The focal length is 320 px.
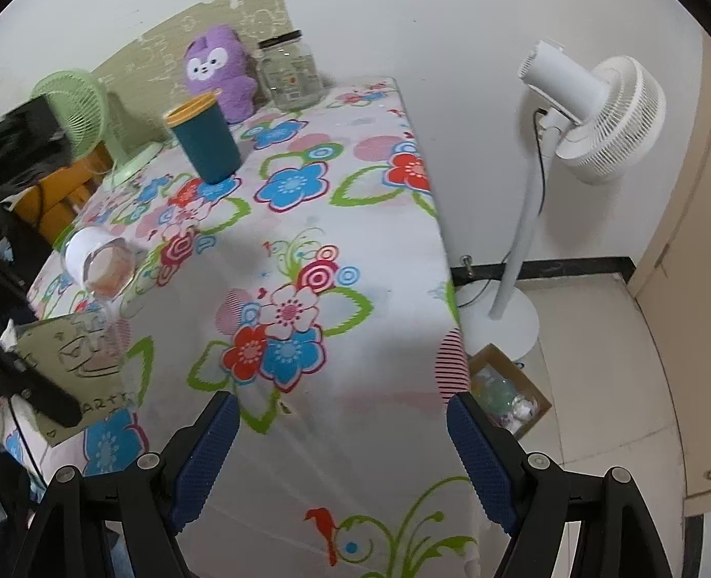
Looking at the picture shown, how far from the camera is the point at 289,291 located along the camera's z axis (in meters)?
0.21

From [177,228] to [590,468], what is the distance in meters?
1.07

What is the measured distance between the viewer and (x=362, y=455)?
0.14 metres

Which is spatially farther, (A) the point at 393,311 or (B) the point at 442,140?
(B) the point at 442,140

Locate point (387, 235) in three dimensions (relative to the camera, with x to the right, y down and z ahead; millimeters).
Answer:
(23, -39, 231)

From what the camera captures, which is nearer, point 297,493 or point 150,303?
point 297,493

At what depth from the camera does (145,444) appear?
0.16 m

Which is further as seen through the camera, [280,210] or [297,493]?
[280,210]

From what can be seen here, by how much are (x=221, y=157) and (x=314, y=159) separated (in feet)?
0.39

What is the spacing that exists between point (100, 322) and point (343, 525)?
16.9cm

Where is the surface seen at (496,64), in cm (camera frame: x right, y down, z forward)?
(30.0, -47.7, 49.7)

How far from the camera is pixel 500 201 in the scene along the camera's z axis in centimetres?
77.4

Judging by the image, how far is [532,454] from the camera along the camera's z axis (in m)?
0.07

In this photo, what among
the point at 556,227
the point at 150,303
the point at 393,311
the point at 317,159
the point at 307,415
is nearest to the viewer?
the point at 307,415

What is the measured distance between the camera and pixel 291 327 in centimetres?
19.5

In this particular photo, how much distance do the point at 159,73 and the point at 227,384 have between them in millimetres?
726

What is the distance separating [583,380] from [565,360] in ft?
0.30

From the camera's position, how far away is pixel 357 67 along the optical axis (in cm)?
53.2

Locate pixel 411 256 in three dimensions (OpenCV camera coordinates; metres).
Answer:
(0.038, -0.022, 0.214)

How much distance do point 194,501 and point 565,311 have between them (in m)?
1.16

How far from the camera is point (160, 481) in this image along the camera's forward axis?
0.06 m

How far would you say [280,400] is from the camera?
0.540 ft

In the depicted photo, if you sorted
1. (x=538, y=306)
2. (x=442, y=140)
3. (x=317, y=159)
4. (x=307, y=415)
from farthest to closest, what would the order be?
(x=538, y=306) > (x=442, y=140) > (x=317, y=159) > (x=307, y=415)
